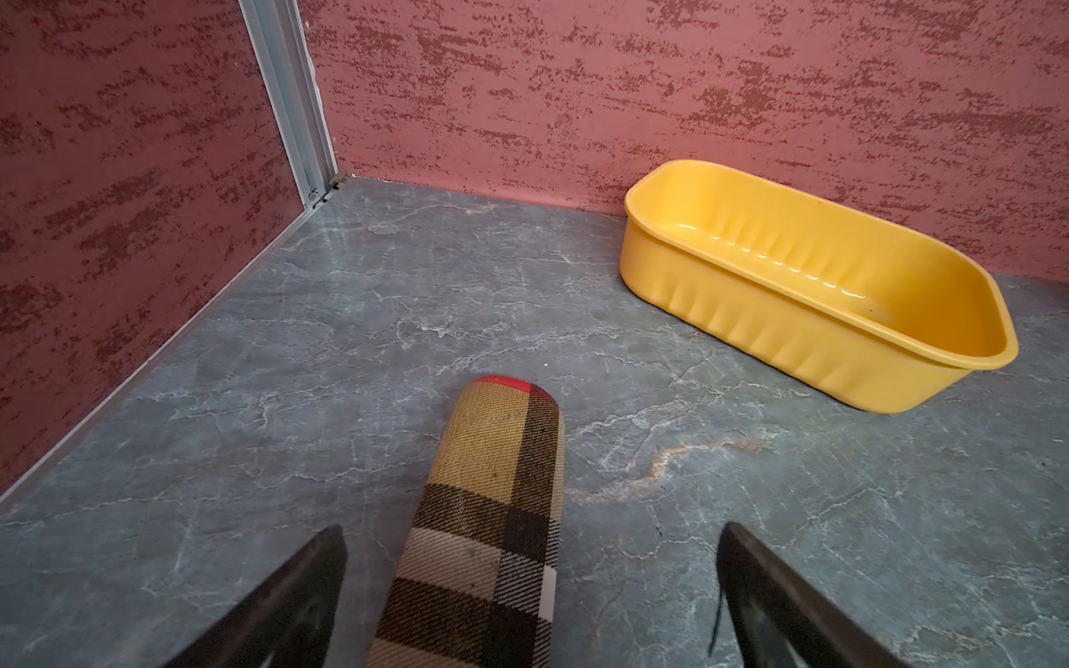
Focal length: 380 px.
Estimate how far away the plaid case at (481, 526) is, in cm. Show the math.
Real span ≈ 5.9 cm
Endpoints: (414, 520), (559, 533)
Apparent span = √((559 - 414)² + (533 - 520)²) = 146 px
Distance = focal length · real span / apparent span = 380 · 5.9 / 146 = 15.4 cm
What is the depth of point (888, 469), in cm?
22.8
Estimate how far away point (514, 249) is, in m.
0.348
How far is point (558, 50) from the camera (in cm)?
34.6
